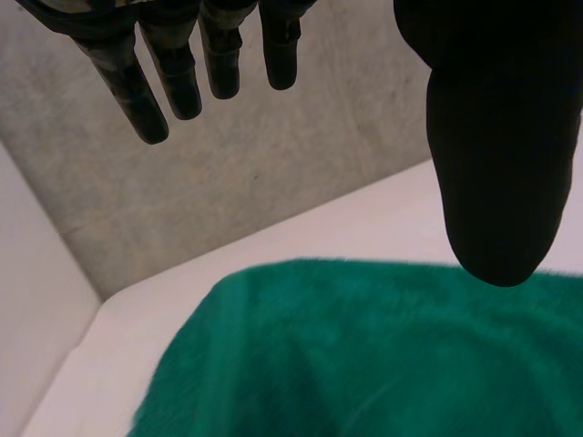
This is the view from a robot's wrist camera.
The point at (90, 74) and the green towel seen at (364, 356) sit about 23.3 inches from each other.
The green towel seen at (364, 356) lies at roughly 11.9 inches from the camera.
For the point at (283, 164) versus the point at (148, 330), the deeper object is the point at (283, 164).
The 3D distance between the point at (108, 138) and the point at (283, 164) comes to 12.1 inches.
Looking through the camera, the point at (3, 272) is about 17.8 inches away.
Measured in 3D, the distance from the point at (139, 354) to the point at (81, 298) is 9.5 inches.
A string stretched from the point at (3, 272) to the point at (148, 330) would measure 7.6 inches.
